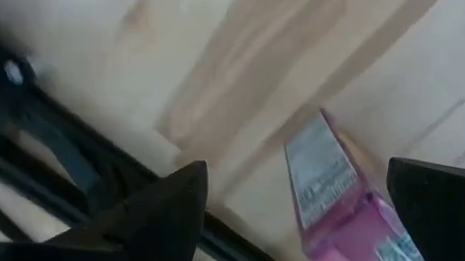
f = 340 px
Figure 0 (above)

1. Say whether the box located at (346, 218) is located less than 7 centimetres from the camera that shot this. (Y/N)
N.
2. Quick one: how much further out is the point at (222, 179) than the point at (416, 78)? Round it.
5 centimetres.
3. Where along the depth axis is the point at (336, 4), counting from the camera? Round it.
22 centimetres.
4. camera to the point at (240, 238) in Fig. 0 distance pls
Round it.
30 centimetres.
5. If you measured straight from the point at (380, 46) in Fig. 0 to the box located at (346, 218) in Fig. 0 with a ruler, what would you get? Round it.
14 centimetres.
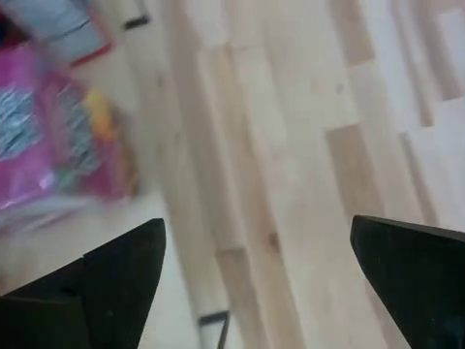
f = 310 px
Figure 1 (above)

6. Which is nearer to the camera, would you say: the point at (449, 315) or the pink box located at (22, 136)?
The point at (449, 315).
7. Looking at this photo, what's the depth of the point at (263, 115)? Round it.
41 centimetres.
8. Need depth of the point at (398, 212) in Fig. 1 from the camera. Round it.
39 centimetres.
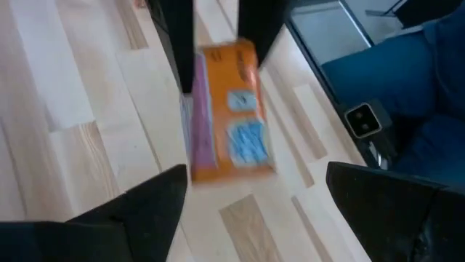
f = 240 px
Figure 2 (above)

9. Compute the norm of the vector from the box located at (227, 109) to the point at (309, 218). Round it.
24 centimetres.
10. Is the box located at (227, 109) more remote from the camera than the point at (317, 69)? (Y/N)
N.
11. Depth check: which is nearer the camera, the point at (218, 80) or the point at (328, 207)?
The point at (218, 80).
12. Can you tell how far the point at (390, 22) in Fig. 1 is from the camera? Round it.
41 centimetres.
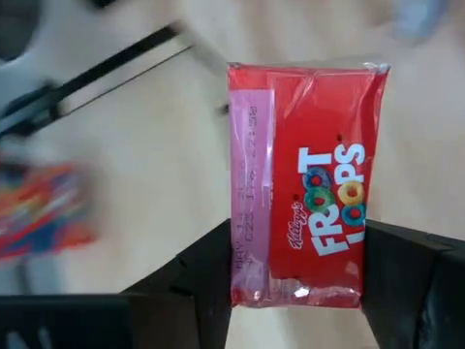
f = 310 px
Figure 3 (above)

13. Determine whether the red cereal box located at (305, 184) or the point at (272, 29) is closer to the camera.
The red cereal box located at (305, 184).
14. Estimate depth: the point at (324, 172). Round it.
8 centimetres.
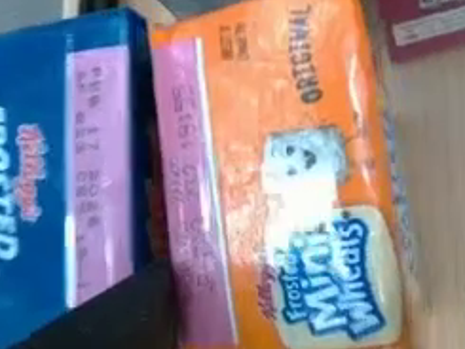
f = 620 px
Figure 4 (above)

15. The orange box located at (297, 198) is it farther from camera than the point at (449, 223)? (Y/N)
N.
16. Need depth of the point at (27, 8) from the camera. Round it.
151 centimetres.
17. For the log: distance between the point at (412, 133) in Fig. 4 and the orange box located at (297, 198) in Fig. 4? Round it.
14 centimetres.
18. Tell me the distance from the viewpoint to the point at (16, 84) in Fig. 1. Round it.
14 centimetres.
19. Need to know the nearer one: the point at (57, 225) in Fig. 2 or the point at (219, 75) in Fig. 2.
The point at (57, 225) in Fig. 2.
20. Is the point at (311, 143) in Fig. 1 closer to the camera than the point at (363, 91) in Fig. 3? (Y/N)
N.
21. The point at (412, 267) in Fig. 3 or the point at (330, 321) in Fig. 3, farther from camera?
The point at (330, 321) in Fig. 3.
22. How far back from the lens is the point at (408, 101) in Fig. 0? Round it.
24 centimetres.
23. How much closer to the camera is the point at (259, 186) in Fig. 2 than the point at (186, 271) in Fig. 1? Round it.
11 centimetres.
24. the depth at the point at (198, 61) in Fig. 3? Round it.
39 centimetres.
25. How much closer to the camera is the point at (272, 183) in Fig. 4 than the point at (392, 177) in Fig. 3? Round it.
24 centimetres.
